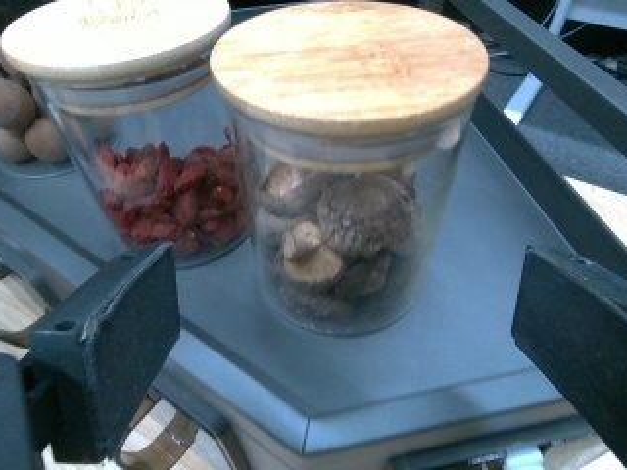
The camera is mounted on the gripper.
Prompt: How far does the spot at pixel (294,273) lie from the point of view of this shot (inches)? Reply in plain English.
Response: The depth is 5.1 in.

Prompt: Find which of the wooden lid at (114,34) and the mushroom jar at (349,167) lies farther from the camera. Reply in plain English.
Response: My answer is the wooden lid.

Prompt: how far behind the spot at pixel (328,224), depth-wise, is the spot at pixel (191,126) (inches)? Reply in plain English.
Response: 0.9 in behind.

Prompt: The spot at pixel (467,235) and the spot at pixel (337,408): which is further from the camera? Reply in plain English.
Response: The spot at pixel (467,235) is further away.

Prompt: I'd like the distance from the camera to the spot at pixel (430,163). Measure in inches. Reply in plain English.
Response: Maybe 3.9 in.

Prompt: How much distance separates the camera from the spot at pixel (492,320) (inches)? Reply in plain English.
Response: 6.0 in.

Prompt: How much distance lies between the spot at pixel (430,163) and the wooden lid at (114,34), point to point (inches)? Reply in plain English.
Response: I'd say 3.7 in.

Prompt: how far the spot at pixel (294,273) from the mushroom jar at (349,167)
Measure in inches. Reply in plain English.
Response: Approximately 1.8 in.

